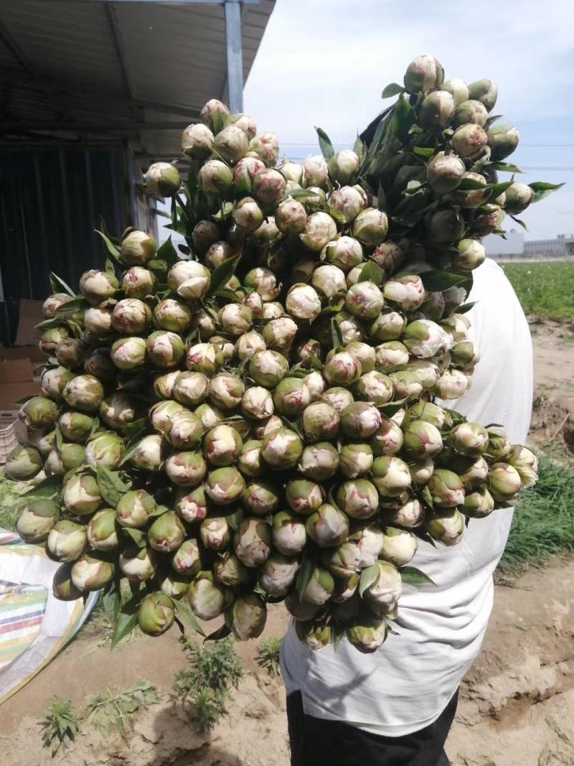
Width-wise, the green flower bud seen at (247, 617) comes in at 4 centimetres.
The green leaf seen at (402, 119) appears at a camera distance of 91 centimetres.
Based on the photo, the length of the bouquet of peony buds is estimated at 66 centimetres.
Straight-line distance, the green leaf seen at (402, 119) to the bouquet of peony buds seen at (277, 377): 31 centimetres.
